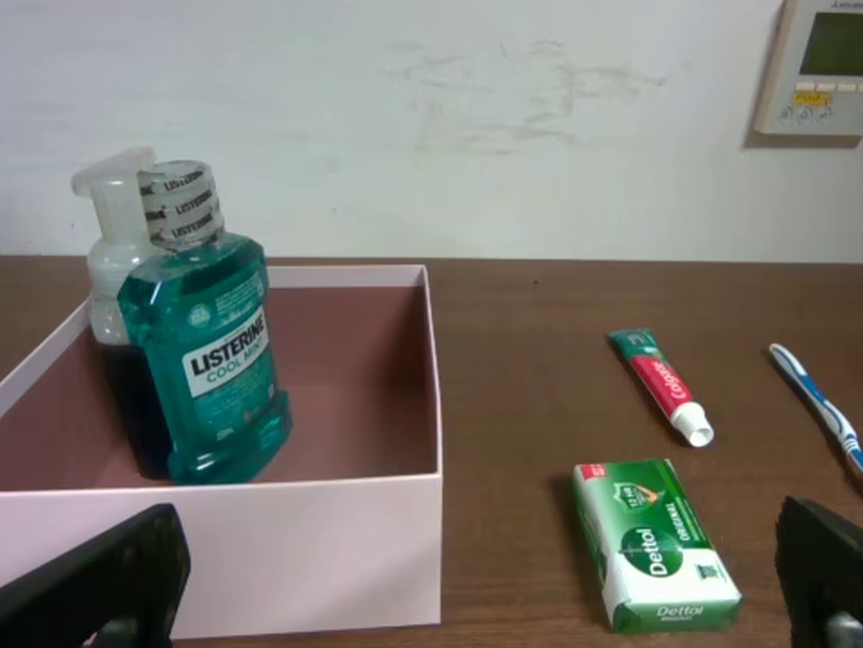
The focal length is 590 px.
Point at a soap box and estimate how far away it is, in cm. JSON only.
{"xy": [669, 585], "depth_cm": 25.2}
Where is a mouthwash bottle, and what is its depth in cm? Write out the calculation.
Pixel: (193, 294)
Edge pixels: (129, 334), (264, 312)
Apparent span = √((264 − 129)² + (334 − 312)²) = 137 px
True span ≈ 6.3 cm
Distance = focal length × true span ÷ apparent span = 590 × 6.3 ÷ 137 = 27.1 cm
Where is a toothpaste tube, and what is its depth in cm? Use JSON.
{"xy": [637, 344], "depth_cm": 45.9}
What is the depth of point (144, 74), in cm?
52.4
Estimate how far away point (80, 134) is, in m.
0.55
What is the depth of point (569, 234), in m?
0.63
